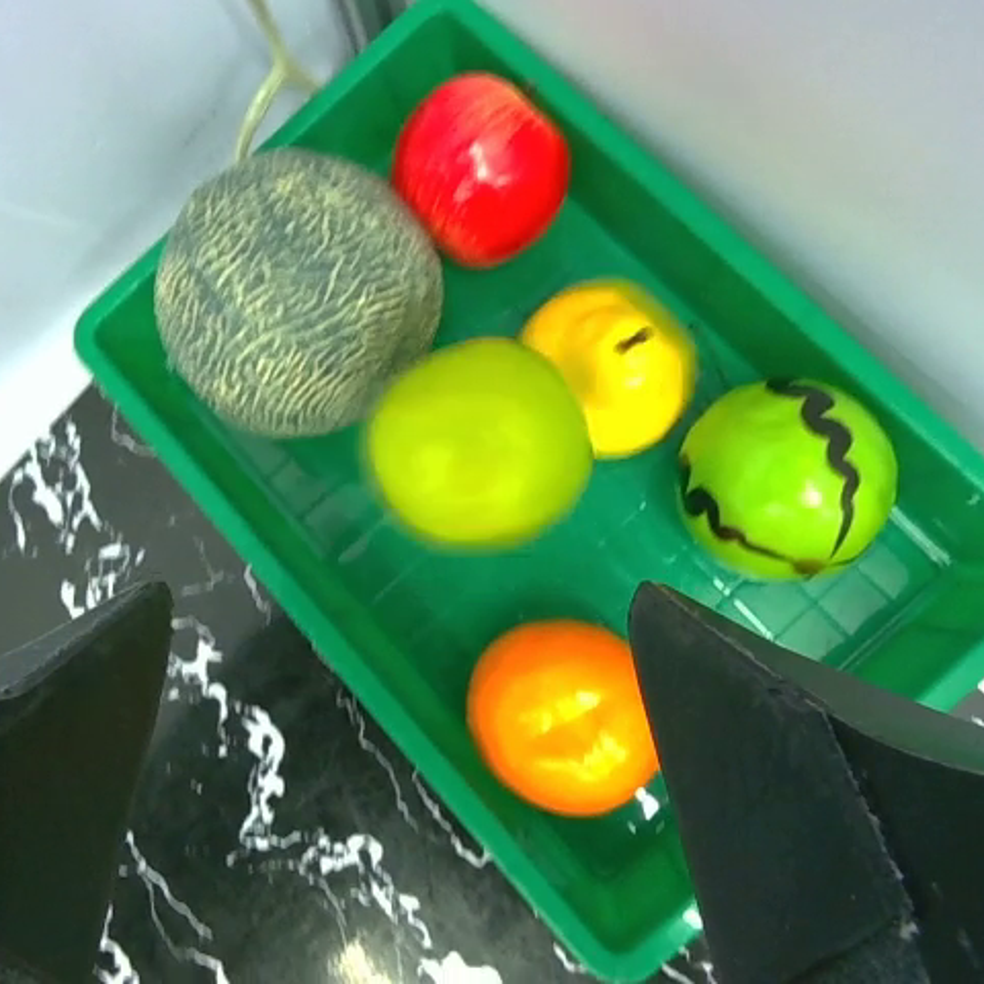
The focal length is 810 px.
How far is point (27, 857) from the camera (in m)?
0.093
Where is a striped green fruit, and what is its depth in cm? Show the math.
Position in the image: (788, 476)
Opposite edges: (789, 380), (789, 579)
Apparent span = 579 - 380 = 199 px
Real span ~ 7.8 cm
Distance from the camera = focal length * real span / apparent span = 810 * 7.8 / 199 = 31.7 cm
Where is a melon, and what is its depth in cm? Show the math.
Position in the image: (298, 292)
Opposite edges: (155, 314), (364, 168)
Apparent span = sqrt((364 - 155)**2 + (314 - 168)**2) = 255 px
Real span ~ 10.1 cm
Distance from the camera = focal length * real span / apparent span = 810 * 10.1 / 255 = 32.1 cm
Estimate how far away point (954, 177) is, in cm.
24.2
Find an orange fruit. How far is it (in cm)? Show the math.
Position in the image: (562, 716)
Opposite edges: (532, 623), (582, 816)
Apparent span = sqrt((582 - 532)**2 + (816 - 623)**2) = 199 px
Real span ~ 7.8 cm
Distance from the camera = focal length * real span / apparent span = 810 * 7.8 / 199 = 31.7 cm
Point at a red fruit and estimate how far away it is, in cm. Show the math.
Position in the image: (480, 138)
Opposite edges: (418, 106), (542, 231)
Apparent span = sqrt((542 - 418)**2 + (231 - 106)**2) = 176 px
Real span ~ 7.8 cm
Distance from the camera = focal length * real span / apparent span = 810 * 7.8 / 176 = 35.9 cm
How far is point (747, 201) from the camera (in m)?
0.328
